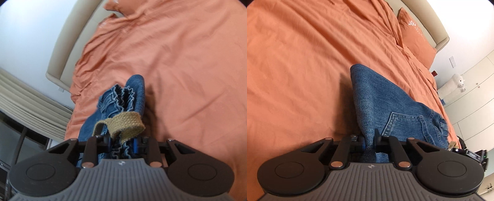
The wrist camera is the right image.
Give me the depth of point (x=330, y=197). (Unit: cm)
Approximately 4 cm.

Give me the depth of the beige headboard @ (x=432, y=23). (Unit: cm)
Approximately 94 cm.

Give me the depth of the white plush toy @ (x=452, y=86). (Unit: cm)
Approximately 154 cm.

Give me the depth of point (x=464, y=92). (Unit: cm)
Approximately 180 cm.

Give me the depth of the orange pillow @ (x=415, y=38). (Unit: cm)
Approximately 88 cm.

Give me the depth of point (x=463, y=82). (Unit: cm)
Approximately 142 cm.

